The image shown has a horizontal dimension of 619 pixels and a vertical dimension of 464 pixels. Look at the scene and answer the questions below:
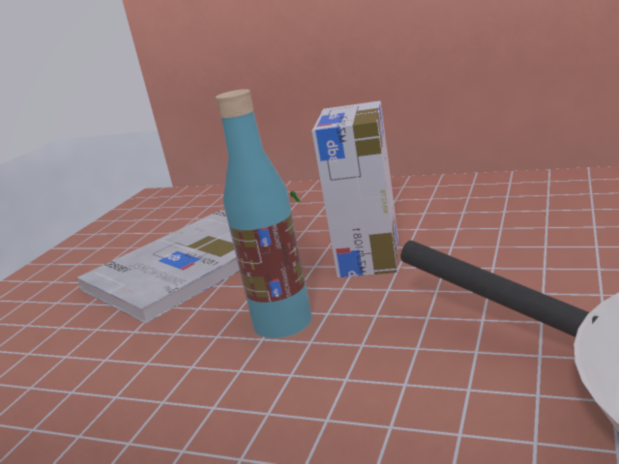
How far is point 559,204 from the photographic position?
0.77 meters

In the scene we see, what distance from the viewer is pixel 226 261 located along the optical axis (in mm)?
742

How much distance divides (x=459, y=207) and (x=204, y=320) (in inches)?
14.51

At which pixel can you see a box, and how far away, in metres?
(357, 188), 0.649 metres

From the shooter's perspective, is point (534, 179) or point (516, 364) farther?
point (534, 179)

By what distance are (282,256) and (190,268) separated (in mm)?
206

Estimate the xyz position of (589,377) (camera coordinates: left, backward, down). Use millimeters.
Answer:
(-188, -420, 98)

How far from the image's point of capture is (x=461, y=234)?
74.3 centimetres

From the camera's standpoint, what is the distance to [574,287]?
0.59m

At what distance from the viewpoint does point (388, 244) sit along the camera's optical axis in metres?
0.67

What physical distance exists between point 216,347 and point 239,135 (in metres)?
0.21

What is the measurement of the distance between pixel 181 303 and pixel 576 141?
646 millimetres

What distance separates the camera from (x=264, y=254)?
0.57m

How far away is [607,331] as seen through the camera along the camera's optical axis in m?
0.47

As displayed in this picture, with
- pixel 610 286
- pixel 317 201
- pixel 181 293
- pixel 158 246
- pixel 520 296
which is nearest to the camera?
pixel 520 296

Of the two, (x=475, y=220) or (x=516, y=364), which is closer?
(x=516, y=364)

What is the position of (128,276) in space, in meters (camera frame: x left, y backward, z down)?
(0.217, -0.750, 0.054)

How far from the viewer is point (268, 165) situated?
0.56 metres

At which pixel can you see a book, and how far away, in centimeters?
(166, 270), 74.9 centimeters

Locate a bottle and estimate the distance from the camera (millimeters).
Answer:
(261,225), 557 millimeters
